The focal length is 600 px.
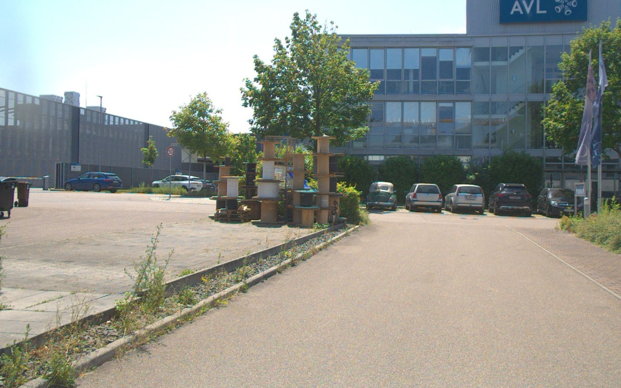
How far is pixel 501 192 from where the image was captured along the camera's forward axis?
1221 inches

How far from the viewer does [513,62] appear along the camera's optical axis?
42.1m

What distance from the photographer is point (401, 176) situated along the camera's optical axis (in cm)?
3800

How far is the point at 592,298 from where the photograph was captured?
8.23 metres

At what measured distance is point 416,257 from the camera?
12.8 m

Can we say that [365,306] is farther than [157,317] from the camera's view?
Yes

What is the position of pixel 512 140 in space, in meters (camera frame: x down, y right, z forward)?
(-3.66, 14.47, 42.20)

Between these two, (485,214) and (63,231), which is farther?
(485,214)

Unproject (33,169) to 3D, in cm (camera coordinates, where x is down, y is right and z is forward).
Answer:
(-244, -2858, 6228)

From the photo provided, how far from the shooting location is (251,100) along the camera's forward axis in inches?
1324

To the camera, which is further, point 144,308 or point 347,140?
point 347,140

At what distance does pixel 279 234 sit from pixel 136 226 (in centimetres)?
482

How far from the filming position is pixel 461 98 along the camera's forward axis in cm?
4096

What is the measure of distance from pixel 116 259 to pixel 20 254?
6.69 ft

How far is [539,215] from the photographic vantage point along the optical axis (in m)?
30.5

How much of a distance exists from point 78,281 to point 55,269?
59.9 inches

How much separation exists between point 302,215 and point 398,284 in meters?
10.7

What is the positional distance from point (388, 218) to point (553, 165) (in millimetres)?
24438

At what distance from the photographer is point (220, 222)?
19825mm

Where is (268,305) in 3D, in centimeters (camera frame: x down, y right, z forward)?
(139, -55, 785)

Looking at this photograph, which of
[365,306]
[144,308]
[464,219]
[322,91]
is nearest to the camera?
[144,308]

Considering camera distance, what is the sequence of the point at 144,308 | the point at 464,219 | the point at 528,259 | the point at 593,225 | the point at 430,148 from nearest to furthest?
the point at 144,308
the point at 528,259
the point at 593,225
the point at 464,219
the point at 430,148

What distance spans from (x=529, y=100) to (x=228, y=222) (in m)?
28.1
